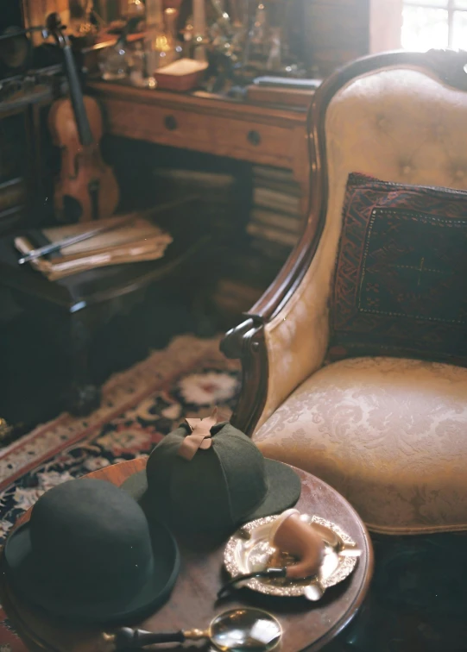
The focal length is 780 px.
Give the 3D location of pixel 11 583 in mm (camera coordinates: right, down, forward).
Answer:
(-312, 362, 1093)

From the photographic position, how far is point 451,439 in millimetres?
1470

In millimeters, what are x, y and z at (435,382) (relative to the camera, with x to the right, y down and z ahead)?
(427, 119, 1642)

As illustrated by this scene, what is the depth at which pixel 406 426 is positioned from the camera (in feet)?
4.94

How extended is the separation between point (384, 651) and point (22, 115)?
204 centimetres

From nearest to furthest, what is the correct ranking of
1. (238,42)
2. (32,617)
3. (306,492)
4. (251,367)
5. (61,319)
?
(32,617) < (306,492) < (251,367) < (61,319) < (238,42)

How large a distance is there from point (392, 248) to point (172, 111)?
1196 millimetres

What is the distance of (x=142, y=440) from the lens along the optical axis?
2211mm

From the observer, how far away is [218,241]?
2.78 metres

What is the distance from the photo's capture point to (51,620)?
1039 mm

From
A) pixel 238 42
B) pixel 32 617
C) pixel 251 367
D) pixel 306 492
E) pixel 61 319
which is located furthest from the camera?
pixel 238 42

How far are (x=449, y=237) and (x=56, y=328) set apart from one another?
1.19 m

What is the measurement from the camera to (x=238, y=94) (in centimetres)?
246

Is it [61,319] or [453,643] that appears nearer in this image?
[453,643]

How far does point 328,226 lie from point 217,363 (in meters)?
0.91

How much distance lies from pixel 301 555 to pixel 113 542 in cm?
28

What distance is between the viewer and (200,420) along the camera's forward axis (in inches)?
50.4

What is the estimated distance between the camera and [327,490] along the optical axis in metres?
1.31

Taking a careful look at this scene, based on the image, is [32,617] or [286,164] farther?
[286,164]

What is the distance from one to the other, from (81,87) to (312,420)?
1.71 metres

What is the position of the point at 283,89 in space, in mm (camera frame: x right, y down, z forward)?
(153, -722, 2369)

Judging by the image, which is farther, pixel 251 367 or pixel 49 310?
pixel 49 310

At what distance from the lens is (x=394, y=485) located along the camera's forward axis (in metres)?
1.42
